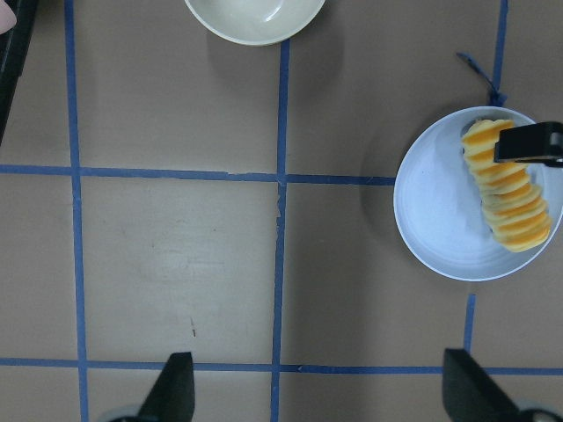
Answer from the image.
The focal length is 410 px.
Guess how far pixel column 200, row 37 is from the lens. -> The z-distance from the camera to pixel column 200, row 37 is 46.0 cm.
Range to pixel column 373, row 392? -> The distance from the camera to pixel column 373, row 392 is 52.6 cm.
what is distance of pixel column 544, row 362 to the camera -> The depth of pixel column 544, row 362 is 52.5 cm.
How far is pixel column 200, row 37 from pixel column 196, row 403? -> The 3D distance between pixel column 200, row 37 and pixel column 196, row 403 comes to 44.9 cm.
